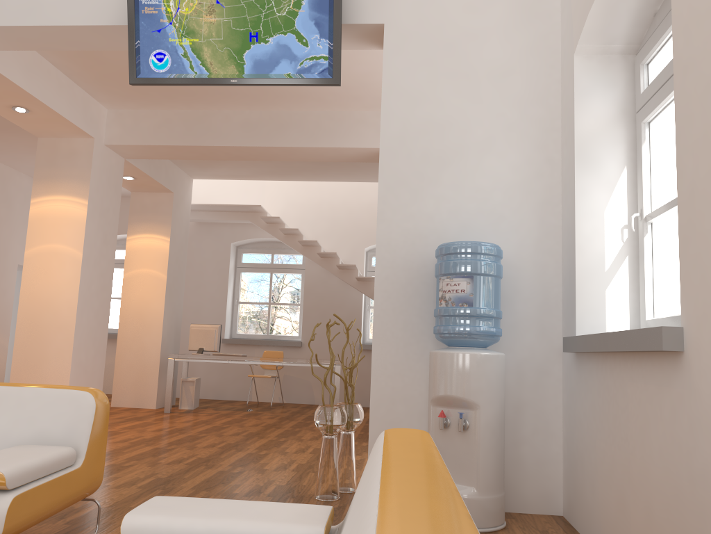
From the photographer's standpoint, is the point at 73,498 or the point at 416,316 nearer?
the point at 73,498

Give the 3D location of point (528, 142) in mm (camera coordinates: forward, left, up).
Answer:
(3814, -1069, 768)

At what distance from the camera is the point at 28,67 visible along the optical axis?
17.6 feet

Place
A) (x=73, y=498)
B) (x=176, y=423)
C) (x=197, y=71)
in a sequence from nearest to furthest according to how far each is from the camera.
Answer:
1. (x=73, y=498)
2. (x=197, y=71)
3. (x=176, y=423)

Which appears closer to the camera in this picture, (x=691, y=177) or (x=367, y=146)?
(x=691, y=177)

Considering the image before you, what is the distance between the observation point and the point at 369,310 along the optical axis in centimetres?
1049

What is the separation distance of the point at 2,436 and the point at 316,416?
65.7 inches

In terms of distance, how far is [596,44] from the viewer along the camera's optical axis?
348 centimetres

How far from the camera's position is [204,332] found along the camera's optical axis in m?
8.45

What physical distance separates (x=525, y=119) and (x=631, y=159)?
70 centimetres

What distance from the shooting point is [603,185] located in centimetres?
343

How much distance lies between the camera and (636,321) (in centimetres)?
332

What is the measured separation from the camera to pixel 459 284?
130 inches

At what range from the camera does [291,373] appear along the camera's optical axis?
10.1 meters

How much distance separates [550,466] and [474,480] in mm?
657

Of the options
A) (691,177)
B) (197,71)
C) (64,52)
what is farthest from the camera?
(64,52)

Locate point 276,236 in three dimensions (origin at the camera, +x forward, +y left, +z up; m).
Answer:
(9.78, 1.25, 0.49)

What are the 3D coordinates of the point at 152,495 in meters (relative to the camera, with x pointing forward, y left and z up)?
(3.57, 1.18, -1.32)

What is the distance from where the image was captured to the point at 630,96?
349 cm

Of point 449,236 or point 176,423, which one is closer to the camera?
point 449,236

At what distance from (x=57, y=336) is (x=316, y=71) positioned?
4.11 meters

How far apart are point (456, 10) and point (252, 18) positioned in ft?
4.30

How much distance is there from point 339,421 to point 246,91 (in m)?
3.76
